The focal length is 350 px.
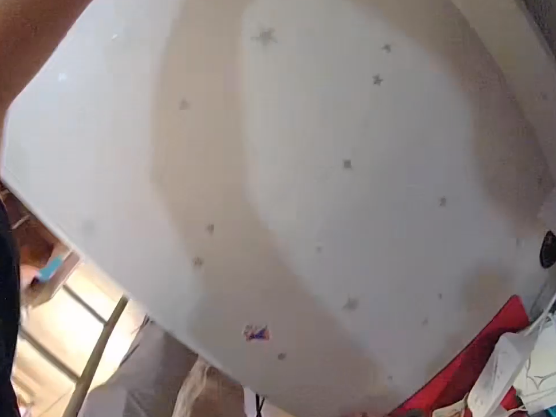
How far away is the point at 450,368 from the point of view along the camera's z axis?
51.3cm

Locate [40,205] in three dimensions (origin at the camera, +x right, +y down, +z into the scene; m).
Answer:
(-0.282, -0.004, 0.353)

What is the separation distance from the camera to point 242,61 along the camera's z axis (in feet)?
1.160

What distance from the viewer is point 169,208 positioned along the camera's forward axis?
1.246 feet

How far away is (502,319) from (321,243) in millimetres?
390

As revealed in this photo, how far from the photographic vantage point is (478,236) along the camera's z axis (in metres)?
0.459

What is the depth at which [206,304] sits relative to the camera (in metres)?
0.414

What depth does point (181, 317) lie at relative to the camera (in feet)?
1.364

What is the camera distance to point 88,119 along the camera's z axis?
34.3 cm

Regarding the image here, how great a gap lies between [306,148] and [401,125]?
0.405 feet

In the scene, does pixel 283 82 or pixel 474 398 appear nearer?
pixel 283 82

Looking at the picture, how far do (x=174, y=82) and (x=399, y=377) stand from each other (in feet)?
1.729

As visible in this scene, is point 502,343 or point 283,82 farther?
point 502,343

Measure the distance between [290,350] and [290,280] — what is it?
0.342 ft

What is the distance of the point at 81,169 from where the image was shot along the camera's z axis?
1.157 feet

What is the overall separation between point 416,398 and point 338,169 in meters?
0.423

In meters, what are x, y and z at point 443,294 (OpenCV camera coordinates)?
(0.253, 0.126, 0.478)

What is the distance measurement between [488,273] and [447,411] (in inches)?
11.03

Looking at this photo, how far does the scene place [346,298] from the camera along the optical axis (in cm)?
44.6

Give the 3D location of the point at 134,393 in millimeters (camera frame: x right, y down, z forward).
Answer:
(-247, 339, 537)
